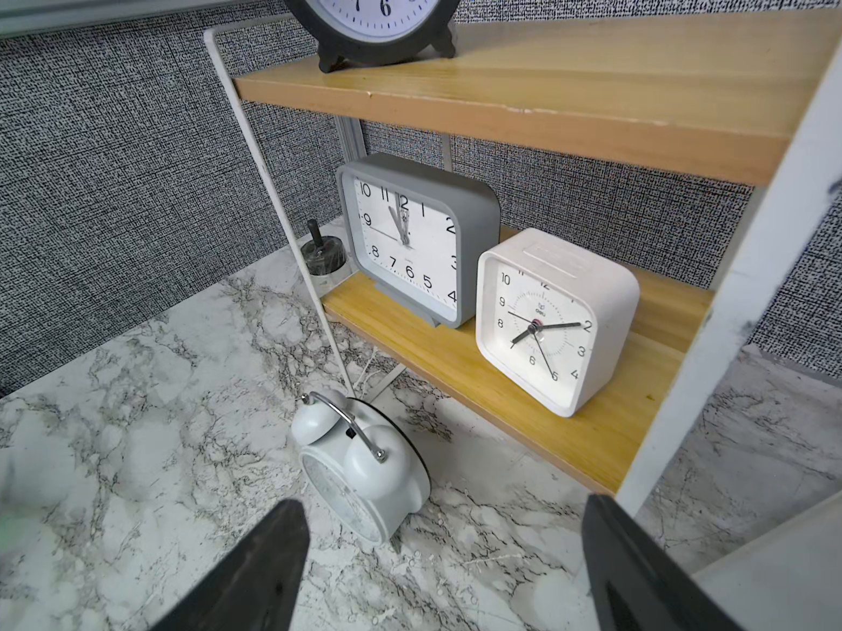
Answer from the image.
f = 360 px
* **L/R offset from the fingertips to the white twin-bell alarm clock at (x=365, y=471) (inches):** 2.3 to the left
* **end effector approach offset of the white twin-bell alarm clock at (x=365, y=471) (inches):** 4.9
